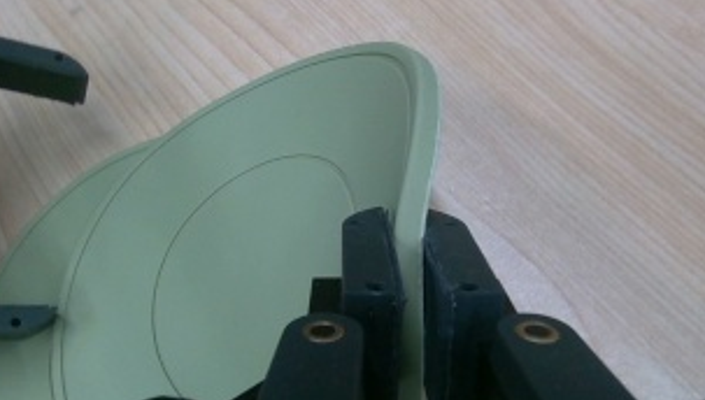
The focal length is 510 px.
which one closer to camera, the surface at 108,359 or the surface at 229,389? Answer in a sentence.
=> The surface at 229,389 is closer.
which one closer to camera, the surface at 564,61 or the surface at 217,282? Answer in a sentence.
=> The surface at 217,282 is closer.
What's the depth to the surface at 678,275 (m)? No need to be exact. Tell me briefly.
=> 0.15 metres or so.
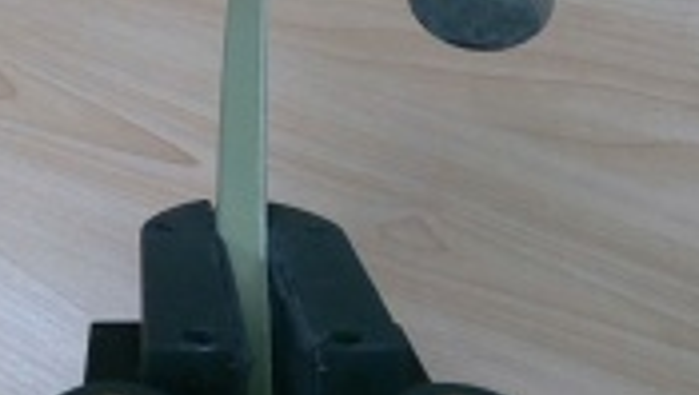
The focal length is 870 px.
which one closer to camera, the surface at 545,329 or the surface at 641,17? Answer in a sentence.
=> The surface at 545,329 is closer.
What's the depth to the surface at 573,293 (m)? No need to be exact. Tell me briefly.
=> 0.28 metres or so.
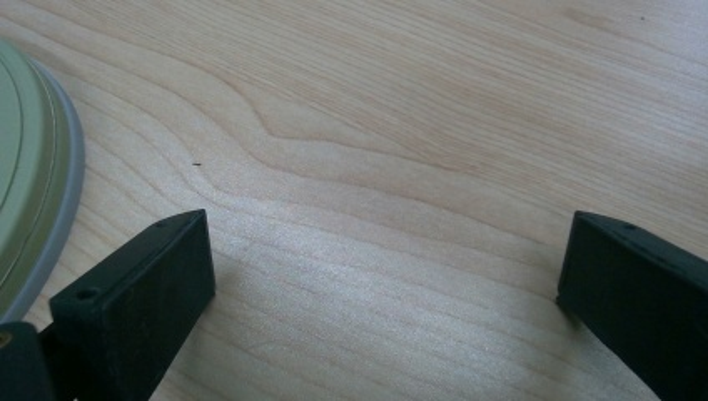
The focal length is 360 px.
which one closer to camera, the surface at 192,311 or the surface at 419,119? Answer in a sentence.
=> The surface at 192,311 is closer.
What's the depth to the surface at 239,378 (m)? No need to be exact. Tell me briefly.
=> 0.09 metres or so.
